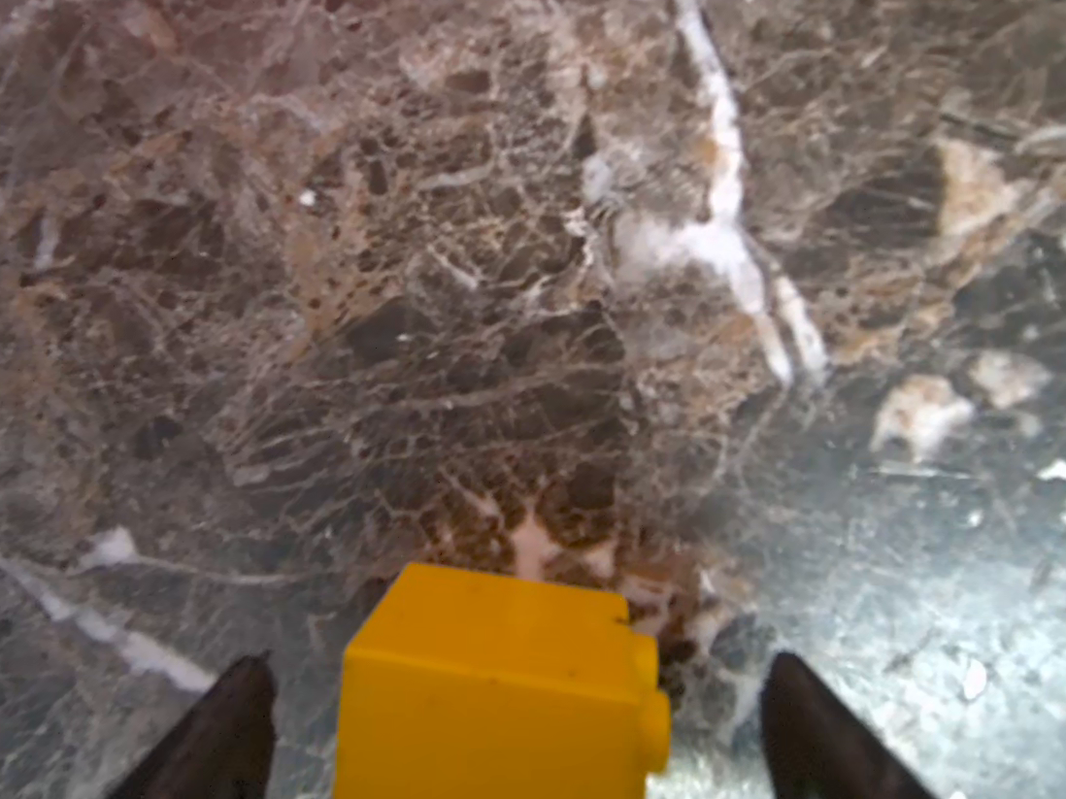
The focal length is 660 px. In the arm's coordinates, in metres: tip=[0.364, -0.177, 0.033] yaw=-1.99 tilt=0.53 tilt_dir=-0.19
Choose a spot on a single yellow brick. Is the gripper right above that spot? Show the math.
Single yellow brick: pixel (491, 748)
Where the gripper would land: (504, 694)
Gap right in the image ≈ -0.001 m
Gap up in the image ≈ -0.001 m
Image right, in the arm's axes = (cos(yaw), sin(yaw)) = (cos(-1.99), sin(-1.99)) = (-0.407, -0.913)
Image up, in the arm's axes = (-sin(yaw), cos(yaw)) = (0.913, -0.407)
Move = gap right * image right + gap up * image up = -0.001 * (-0.407, -0.913) + (-0.001) * (0.913, -0.407) = (-0.001, 0.001) m
Target = tip + move = (0.364, -0.177) + (-0.001, 0.001) = (0.363, -0.176) m
Length of the move = sqrt((-0.001)^2 + 0.001^2) = 0.001 m
Lined up (within 0.02 m)? 0.001 < 0.02, so yes
